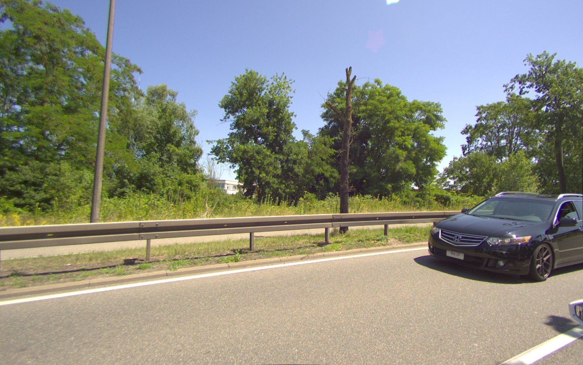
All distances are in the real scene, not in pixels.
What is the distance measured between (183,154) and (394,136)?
16.4m

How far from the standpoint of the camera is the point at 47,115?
1658 centimetres

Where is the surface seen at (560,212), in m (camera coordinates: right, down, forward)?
(5.85, 0.58, 6.56)

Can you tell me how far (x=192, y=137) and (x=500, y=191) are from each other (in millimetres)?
26577

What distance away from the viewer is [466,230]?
5838 mm

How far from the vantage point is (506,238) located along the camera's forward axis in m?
5.38

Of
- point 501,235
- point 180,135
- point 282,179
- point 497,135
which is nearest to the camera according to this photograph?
point 501,235

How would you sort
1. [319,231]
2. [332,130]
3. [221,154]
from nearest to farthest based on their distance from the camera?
[319,231] < [221,154] < [332,130]

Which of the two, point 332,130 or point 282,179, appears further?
point 332,130

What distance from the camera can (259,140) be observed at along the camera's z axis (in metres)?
22.4

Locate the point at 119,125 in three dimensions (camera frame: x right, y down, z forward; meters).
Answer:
(-12.00, -3.93, 20.54)

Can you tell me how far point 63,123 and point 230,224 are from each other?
14.4 metres

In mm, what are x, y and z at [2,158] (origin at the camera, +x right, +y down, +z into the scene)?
(-13549, -1169, 13921)

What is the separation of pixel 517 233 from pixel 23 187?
1794 centimetres

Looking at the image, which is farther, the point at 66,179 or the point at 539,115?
the point at 539,115

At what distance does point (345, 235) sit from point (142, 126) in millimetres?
21363

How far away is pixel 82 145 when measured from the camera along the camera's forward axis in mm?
16148

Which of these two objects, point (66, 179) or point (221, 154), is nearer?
point (66, 179)

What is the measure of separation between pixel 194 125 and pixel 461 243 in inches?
1020

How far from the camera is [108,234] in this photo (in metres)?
4.74

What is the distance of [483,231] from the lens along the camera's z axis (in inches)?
219

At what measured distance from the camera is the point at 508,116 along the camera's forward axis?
4050cm

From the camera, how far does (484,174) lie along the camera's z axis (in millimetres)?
29538
